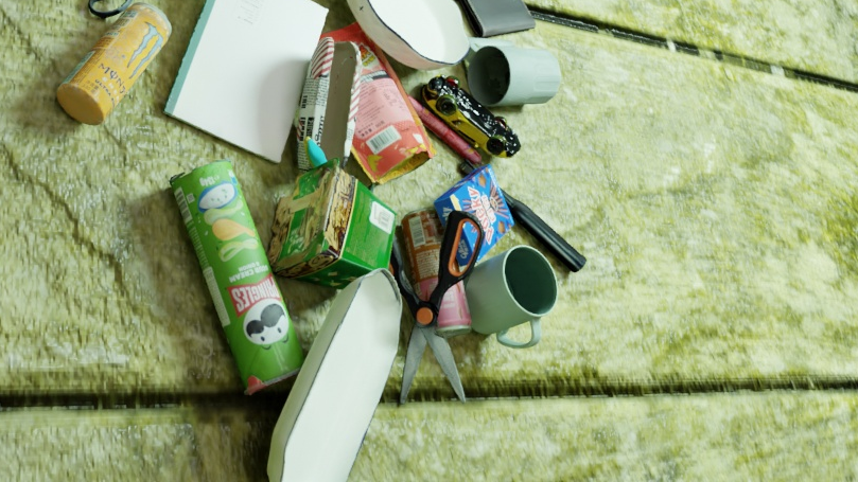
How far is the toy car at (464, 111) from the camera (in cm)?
129.0
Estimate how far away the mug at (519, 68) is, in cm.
135.9
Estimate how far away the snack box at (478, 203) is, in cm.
119.5
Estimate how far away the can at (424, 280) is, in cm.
114.7
